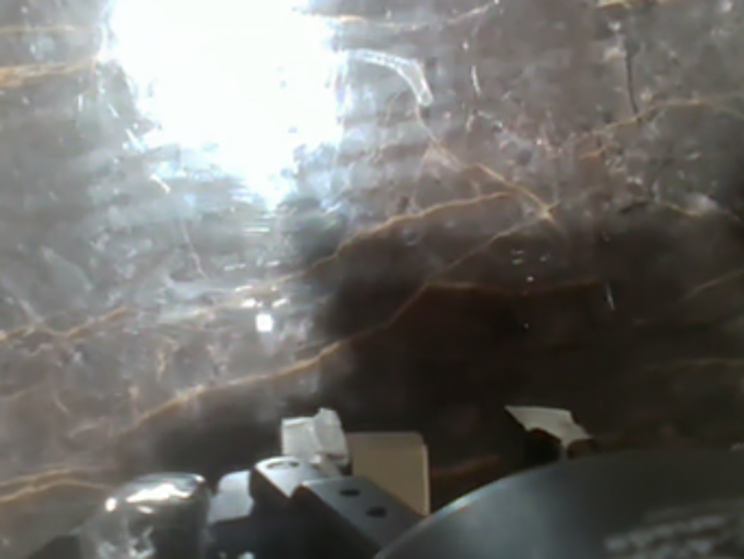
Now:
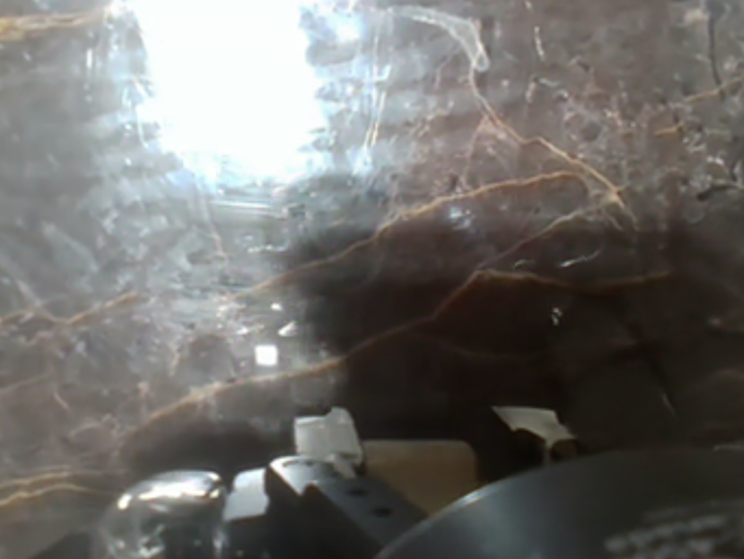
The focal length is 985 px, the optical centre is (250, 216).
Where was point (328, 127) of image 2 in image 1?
[292, 157]
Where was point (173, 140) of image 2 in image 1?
[156, 172]
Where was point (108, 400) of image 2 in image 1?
[102, 404]
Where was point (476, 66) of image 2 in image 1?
[421, 101]
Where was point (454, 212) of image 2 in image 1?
[406, 230]
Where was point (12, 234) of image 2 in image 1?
[15, 258]
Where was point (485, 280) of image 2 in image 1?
[434, 290]
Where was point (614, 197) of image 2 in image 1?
[545, 214]
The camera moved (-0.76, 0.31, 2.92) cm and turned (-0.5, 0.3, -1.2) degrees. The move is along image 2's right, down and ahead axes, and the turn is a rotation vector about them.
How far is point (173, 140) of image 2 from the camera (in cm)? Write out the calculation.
In image 1: (156, 172)
Lens distortion: small
Without the rotation = (156, 172) rotated by (0.5, -0.3, 1.2) degrees = (152, 161)
Disparity in x = 152 - 173 = -21 px
Pixels from centre = 152 - 250 = -98 px
Depth = (focal length · move right - pixels from centre · move ahead) / disparity = (985 · (-0.76) - (-98) · 2.92) / (-21) = (-748.6 - (-286.16)) / (-21) = -462.44 / (-21) = 22.0 cm
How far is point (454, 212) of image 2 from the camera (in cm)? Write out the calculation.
In image 1: (406, 230)
Lens distortion: small
Without the rotation = (406, 230) rotated by (0.5, -0.3, 1.2) degrees = (400, 225)
Disparity in x = 400 - 454 = -54 px
Pixels from centre = 400 - 250 = 150 px
Depth = (focal length · move right - pixels from centre · move ahead) / disparity = (985 · (-0.76) - 150 · 2.92) / (-54) = (-748.6 - 438) / (-54) = -1186.6 / (-54) = 22.0 cm
